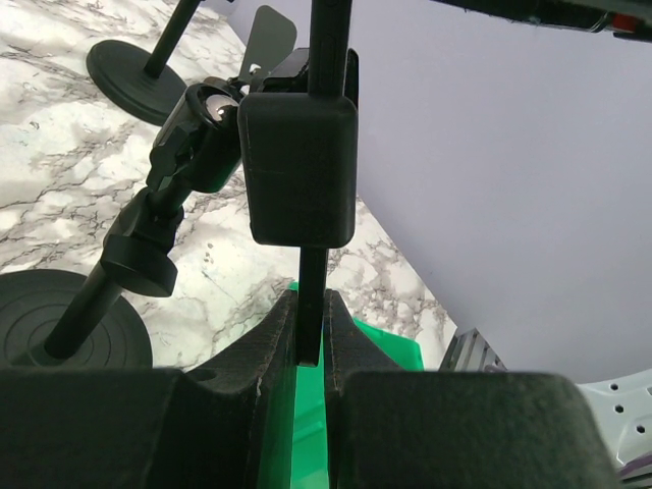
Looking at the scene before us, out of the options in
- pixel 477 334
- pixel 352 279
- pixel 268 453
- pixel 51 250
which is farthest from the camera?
pixel 477 334

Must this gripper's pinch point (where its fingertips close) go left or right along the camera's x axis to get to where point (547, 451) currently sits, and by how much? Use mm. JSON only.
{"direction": "right", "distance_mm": 23}

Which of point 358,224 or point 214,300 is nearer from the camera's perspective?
point 214,300

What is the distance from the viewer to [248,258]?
1.322 feet

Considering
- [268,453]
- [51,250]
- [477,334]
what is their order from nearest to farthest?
[268,453]
[51,250]
[477,334]

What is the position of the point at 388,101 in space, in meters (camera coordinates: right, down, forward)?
(0.099, -0.247, 0.665)

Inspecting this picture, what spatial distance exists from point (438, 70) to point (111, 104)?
467 mm

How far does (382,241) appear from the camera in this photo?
0.660m

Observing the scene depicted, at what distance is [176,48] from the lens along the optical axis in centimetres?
54.6

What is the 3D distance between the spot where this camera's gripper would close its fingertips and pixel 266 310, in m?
0.241

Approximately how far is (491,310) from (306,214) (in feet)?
2.134

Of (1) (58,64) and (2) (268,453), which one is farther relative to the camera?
(1) (58,64)

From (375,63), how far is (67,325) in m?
0.614

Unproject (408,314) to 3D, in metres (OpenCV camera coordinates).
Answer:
(0.113, 0.093, 0.575)

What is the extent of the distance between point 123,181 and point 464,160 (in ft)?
1.618

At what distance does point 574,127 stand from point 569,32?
12.6 centimetres

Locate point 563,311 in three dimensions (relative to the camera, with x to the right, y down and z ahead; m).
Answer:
(0.367, 0.096, 0.619)

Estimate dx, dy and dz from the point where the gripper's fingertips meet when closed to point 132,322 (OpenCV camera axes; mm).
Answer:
(-124, 30, 115)

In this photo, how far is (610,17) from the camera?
4.25 inches

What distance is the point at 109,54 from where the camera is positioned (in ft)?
1.330

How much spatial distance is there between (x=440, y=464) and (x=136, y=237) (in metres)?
0.148

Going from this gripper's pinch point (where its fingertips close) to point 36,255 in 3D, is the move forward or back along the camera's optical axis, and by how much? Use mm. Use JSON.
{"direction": "forward", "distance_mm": 109}

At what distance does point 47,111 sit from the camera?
1.086 feet

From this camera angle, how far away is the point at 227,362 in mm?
82

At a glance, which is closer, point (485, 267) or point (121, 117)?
point (121, 117)

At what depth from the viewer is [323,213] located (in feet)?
0.302

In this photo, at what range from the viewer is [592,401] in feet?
1.112
